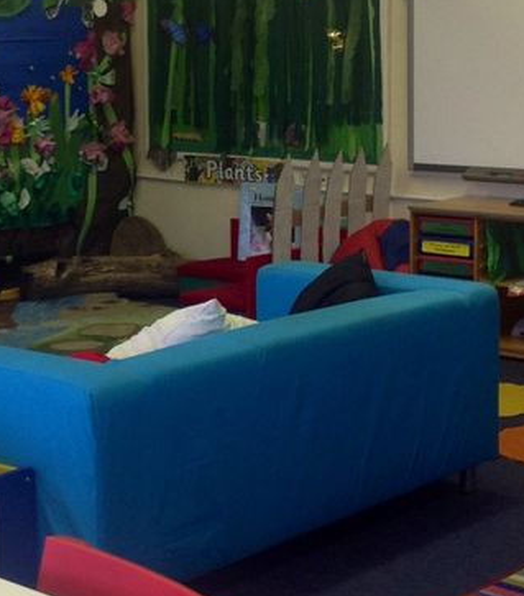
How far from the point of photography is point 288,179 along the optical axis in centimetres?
759

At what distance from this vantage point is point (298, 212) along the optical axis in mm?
8280

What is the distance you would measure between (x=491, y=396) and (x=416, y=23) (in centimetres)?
318

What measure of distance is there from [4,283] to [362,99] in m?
2.15

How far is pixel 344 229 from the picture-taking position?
26.1 ft

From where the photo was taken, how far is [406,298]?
4890 millimetres

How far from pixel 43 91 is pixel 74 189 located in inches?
24.3

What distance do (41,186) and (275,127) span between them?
1311mm

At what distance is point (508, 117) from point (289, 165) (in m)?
1.08

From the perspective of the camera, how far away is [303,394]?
14.4ft

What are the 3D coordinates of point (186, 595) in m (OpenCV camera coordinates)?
(-0.10, 0.41, 2.14)

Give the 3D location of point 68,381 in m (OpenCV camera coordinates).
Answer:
(-0.48, 0.21, 3.80)

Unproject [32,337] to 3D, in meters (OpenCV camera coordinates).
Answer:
(-1.10, 0.19, 7.38)

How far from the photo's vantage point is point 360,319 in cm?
461

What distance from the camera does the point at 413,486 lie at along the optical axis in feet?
16.1

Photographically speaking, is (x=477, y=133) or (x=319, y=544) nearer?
(x=319, y=544)

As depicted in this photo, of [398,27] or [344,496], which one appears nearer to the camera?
[344,496]

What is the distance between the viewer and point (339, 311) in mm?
4660

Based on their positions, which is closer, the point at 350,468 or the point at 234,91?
the point at 350,468

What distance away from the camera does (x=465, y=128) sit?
25.6 ft

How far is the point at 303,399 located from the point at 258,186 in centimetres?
373
